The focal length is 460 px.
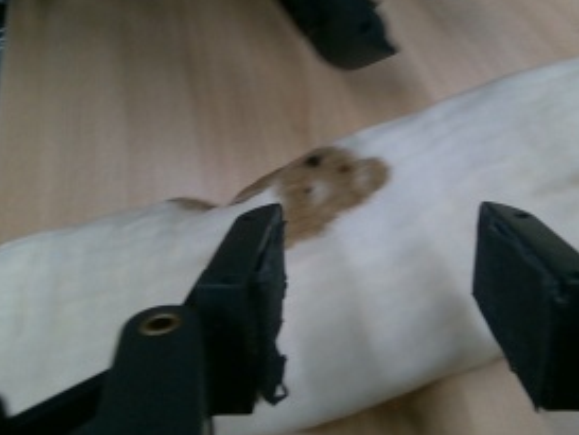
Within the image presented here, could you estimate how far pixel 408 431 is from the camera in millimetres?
116

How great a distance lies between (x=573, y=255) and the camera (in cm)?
6.7

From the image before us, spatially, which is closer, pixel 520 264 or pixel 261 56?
pixel 520 264

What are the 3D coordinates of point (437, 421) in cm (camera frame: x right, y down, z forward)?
(3.8, 5.2, 11.5)

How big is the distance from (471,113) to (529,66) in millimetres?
36

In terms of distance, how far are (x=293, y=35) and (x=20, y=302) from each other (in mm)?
138

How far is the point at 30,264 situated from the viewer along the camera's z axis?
0.162 meters

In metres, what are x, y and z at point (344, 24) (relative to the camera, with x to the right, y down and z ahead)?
(0.016, -0.054, 0.126)

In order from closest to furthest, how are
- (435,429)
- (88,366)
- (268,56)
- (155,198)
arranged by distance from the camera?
(435,429)
(88,366)
(155,198)
(268,56)

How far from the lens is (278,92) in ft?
0.580

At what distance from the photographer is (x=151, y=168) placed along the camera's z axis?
0.171m

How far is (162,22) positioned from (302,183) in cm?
11.5

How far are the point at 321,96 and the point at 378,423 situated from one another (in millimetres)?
112

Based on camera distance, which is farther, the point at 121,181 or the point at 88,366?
the point at 121,181

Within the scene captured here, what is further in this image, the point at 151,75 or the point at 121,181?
the point at 151,75

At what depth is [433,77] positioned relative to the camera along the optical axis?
16.5 centimetres

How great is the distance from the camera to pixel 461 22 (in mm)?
175

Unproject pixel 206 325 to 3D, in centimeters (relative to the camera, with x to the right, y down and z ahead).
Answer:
(-1.2, 1.6, 7.1)

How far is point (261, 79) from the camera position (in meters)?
0.181

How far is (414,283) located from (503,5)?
0.125 m

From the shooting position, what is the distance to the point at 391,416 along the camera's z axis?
118 mm

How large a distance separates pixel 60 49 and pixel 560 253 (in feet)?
0.718

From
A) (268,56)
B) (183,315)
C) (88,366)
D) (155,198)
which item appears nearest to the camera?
(183,315)
